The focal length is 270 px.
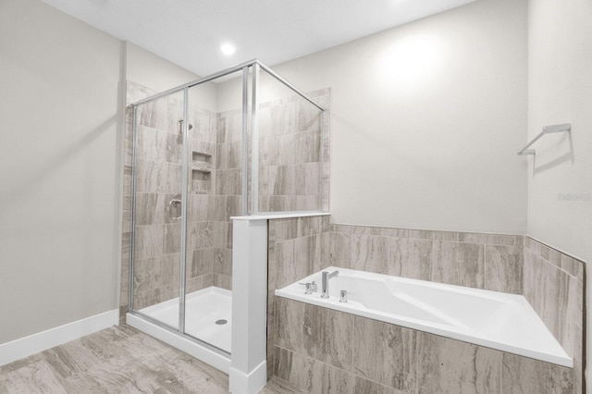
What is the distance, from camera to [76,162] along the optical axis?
7.30ft

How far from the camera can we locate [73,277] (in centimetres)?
221

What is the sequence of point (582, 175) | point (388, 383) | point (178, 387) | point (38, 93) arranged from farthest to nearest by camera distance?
point (38, 93)
point (178, 387)
point (388, 383)
point (582, 175)

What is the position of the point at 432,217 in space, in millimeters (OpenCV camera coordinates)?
(1071, 163, 2113)

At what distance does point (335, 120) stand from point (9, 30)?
8.24 ft

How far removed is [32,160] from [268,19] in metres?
2.11

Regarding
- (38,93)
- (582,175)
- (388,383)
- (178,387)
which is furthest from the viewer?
(38,93)

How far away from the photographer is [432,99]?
6.98 ft

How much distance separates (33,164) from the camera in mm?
1994

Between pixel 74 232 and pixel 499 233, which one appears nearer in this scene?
pixel 499 233

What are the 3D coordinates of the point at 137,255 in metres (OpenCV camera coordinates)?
(-1.50, 0.56, 2.54)

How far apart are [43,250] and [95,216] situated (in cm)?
42

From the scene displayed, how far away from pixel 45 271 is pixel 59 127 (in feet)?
3.69

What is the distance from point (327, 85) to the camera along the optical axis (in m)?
2.62

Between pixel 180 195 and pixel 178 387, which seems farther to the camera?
pixel 180 195

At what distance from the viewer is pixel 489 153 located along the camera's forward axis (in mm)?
1923

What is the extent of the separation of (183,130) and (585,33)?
2.50 meters

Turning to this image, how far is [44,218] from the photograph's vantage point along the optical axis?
205 cm

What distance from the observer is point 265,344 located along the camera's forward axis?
1.73 metres

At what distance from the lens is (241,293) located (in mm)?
1631

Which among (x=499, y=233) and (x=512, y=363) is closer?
(x=512, y=363)

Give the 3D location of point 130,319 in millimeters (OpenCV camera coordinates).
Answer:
(-1504, 1116, 2453)

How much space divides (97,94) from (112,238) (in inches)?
50.6
